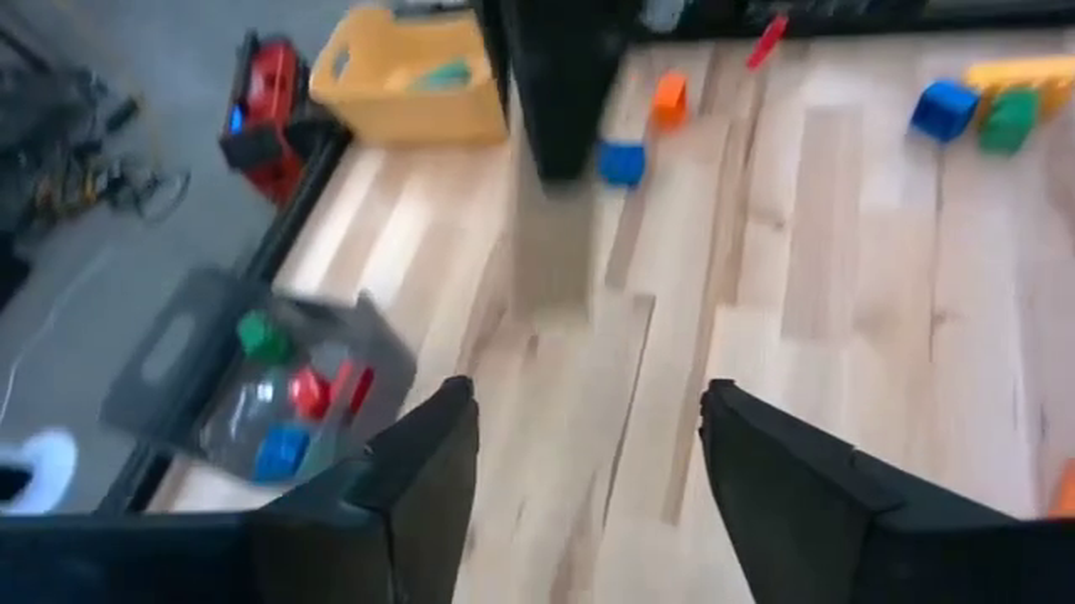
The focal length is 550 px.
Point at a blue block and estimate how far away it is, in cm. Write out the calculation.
Position in the image: (946, 108)
Opposite edges: (920, 97), (968, 121)
Apparent size = √((968 − 920)² + (121 − 97)²) = 54 px
Physical size ≈ 3.6 cm
Depth = focal length × physical size ÷ apparent size = 550 × 3.6 ÷ 54 = 36.7 cm
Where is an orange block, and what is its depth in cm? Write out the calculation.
Position in the image: (669, 98)
Opposite edges: (669, 72), (669, 128)
Apparent size = 128 − 72 = 56 px
Physical size ≈ 4.8 cm
Depth = focal length × physical size ÷ apparent size = 550 × 4.8 ÷ 56 = 47.1 cm
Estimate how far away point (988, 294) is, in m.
0.343
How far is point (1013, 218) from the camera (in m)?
0.362
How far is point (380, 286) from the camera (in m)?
0.482
